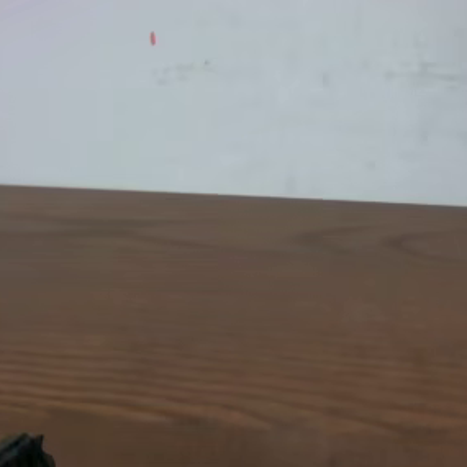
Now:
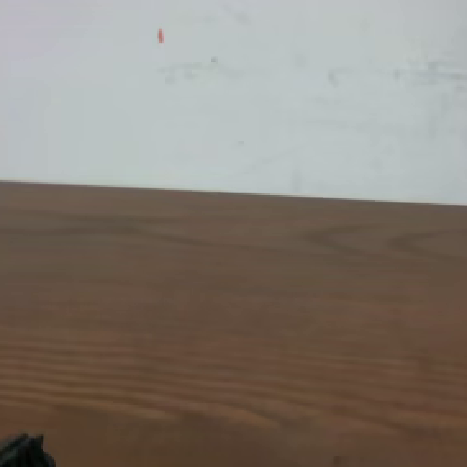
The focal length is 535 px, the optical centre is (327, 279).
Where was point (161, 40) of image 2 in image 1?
[153, 42]
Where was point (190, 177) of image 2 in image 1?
[184, 179]
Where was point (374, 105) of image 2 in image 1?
[367, 106]
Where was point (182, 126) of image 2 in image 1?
[175, 129]
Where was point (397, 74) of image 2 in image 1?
[390, 75]
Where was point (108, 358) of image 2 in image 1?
[102, 361]
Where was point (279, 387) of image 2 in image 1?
[274, 389]
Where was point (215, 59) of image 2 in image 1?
[208, 61]
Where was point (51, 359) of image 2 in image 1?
[45, 363]
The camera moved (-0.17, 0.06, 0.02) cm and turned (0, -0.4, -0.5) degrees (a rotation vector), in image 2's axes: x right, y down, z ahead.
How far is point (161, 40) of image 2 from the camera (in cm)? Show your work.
Same point in image 1: (153, 42)
Lens distortion: small
Without the rotation = (153, 42) rotated by (0, 0.4, 0.5) degrees = (159, 41)
Disparity in x = 159 - 161 = -2 px, too small to triangulate
Depth by eye ~ 53.0 cm
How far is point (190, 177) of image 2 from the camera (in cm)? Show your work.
Same point in image 1: (184, 179)
Lens distortion: small
Without the rotation = (184, 179) rotated by (0, 0.4, 0.5) degrees = (189, 178)
Disparity in x = 189 - 190 = -1 px, too small to triangulate
Depth by eye ~ 60.4 cm
